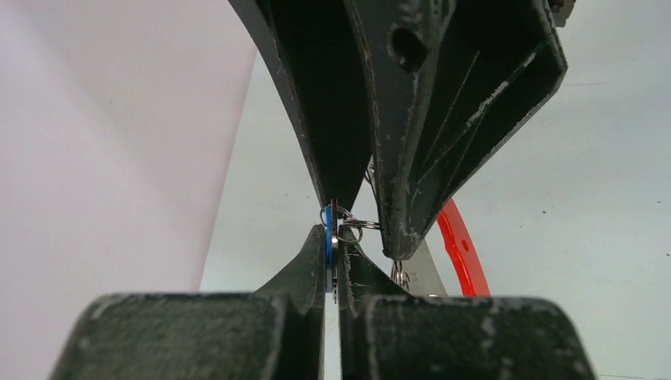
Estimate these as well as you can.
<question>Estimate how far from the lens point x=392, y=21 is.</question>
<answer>6.8 centimeters</answer>
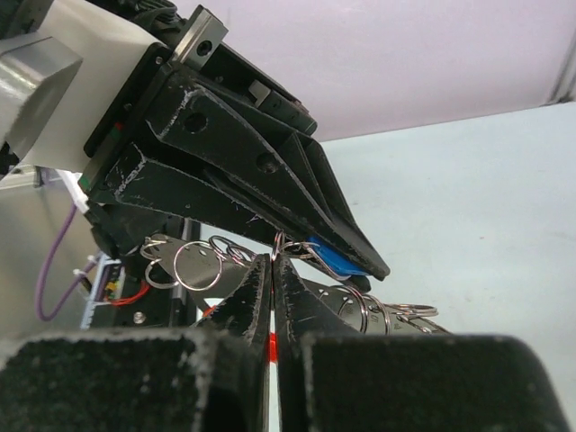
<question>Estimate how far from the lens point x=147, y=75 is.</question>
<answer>13.1 centimeters</answer>
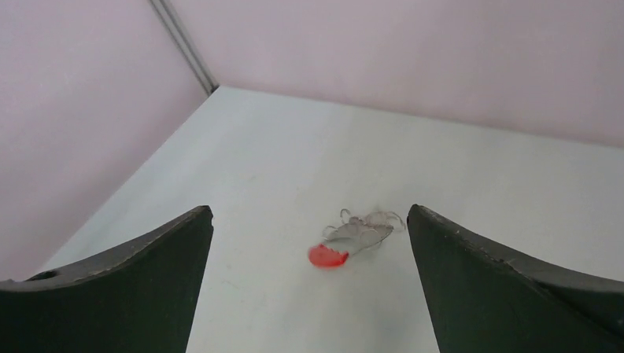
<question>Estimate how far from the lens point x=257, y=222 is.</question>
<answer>54.0 centimeters</answer>
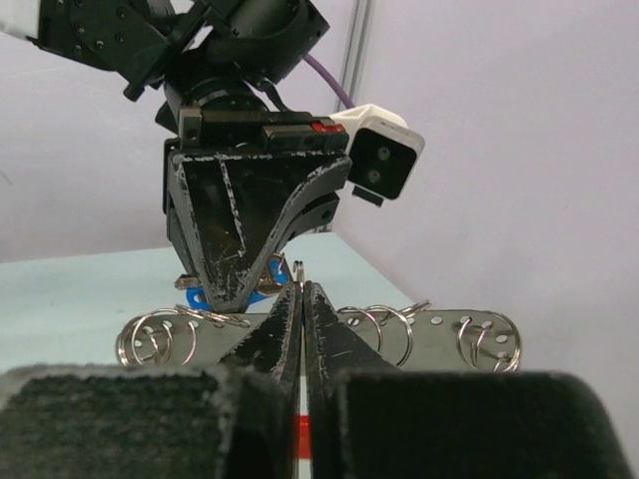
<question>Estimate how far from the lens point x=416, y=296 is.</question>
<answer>75.4 centimeters</answer>
